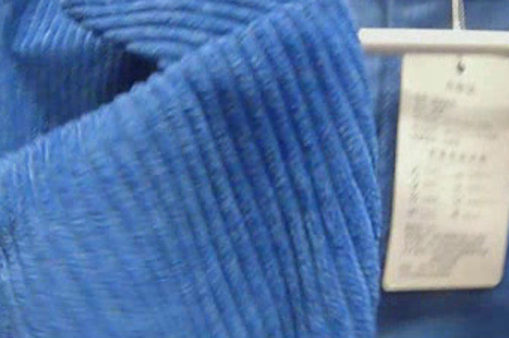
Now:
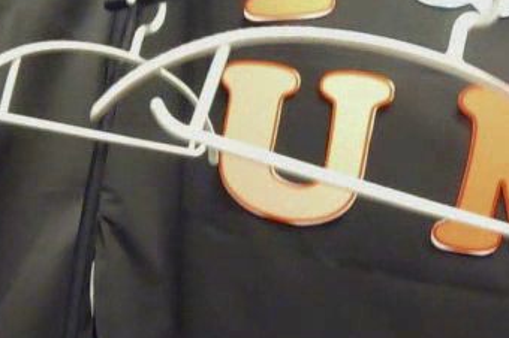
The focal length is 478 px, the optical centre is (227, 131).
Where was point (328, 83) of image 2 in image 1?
hidden
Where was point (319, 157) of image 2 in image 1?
hidden
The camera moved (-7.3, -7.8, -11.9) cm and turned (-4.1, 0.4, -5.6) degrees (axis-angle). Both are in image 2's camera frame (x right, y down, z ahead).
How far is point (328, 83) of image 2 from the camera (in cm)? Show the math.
Same point in image 1: hidden, so can't triangulate
Depth by eye: about 83.2 cm
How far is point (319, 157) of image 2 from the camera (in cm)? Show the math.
Same point in image 1: hidden, so can't triangulate
Depth by eye: about 82.5 cm
